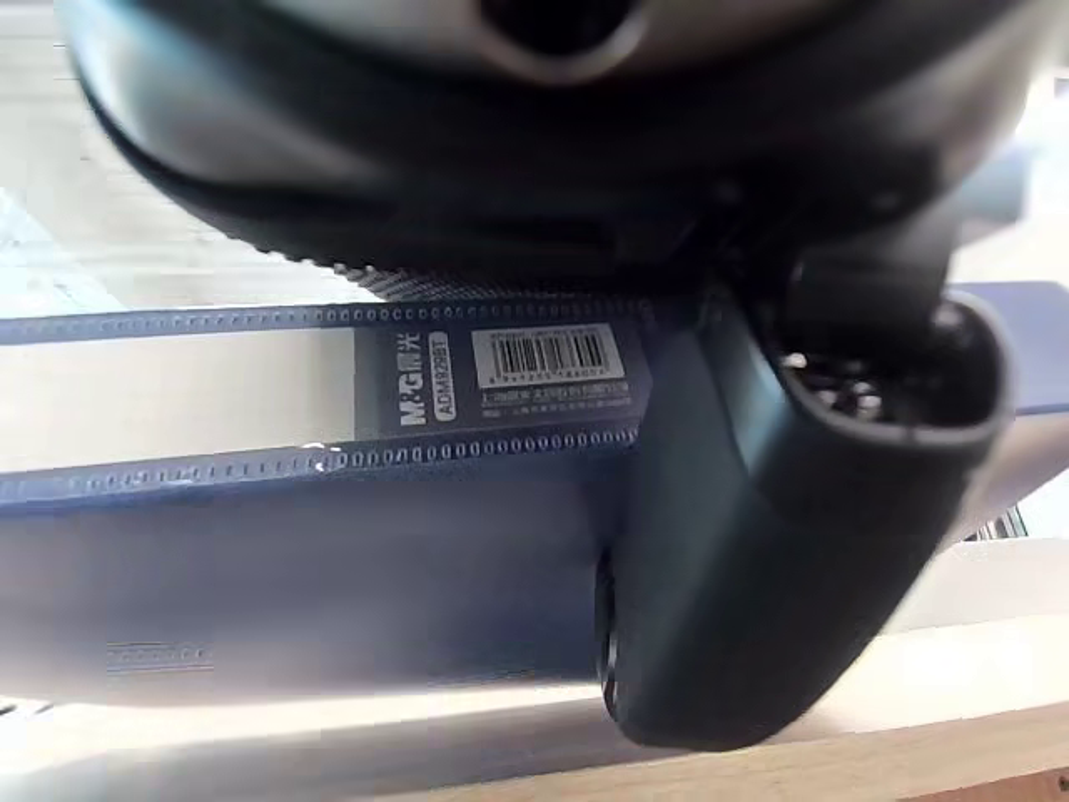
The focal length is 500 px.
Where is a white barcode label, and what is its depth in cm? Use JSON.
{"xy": [535, 353], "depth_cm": 8.5}
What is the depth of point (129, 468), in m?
0.073
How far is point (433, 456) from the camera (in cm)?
7.4
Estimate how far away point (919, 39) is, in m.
0.039
